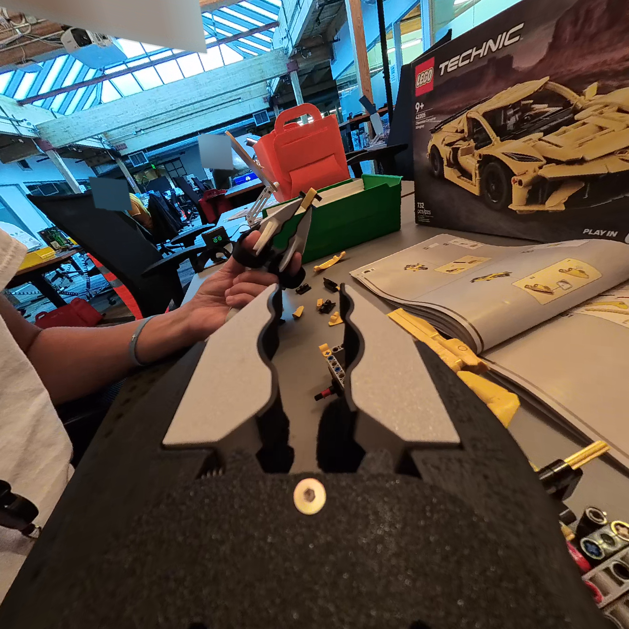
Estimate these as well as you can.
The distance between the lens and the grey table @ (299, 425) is 9 in.
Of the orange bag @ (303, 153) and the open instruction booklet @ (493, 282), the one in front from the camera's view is the open instruction booklet.
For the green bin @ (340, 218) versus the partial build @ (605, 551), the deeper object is the green bin.
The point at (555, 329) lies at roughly 9 in from the camera.
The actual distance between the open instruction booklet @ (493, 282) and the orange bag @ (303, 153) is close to 36 in.
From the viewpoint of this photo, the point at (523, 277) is 10 in away.
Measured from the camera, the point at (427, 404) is 3 in away.
